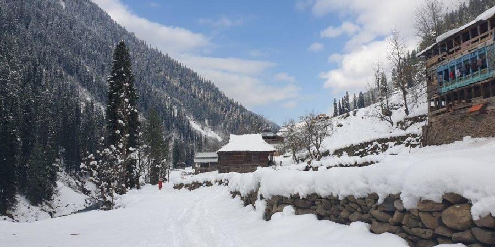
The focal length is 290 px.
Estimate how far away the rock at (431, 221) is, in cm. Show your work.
Edges: (418, 213), (440, 225)
Real span ≈ 37.5 cm
Apparent span = √((440 − 418)² + (225 − 213)²) = 25 px
Depth = focal length × real span / apparent span = 290 × 37.5 / 25 = 435.0 cm
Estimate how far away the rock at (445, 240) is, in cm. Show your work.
Edges: (436, 240), (452, 240)
Real span ≈ 22.5 cm
Apparent span = 452 − 436 = 16 px
Depth = focal length × real span / apparent span = 290 × 22.5 / 16 = 407.8 cm
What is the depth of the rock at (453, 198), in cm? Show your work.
Edges: (444, 194), (467, 202)
Real span ≈ 34.4 cm
Apparent span = √((467 − 444)² + (202 − 194)²) = 24 px
Depth = focal length × real span / apparent span = 290 × 34.4 / 24 = 415.7 cm
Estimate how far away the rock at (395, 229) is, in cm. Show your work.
Edges: (388, 228), (403, 231)
Real span ≈ 26.1 cm
Apparent span = √((403 − 388)² + (231 − 228)²) = 15 px
Depth = focal length × real span / apparent span = 290 × 26.1 / 15 = 504.6 cm
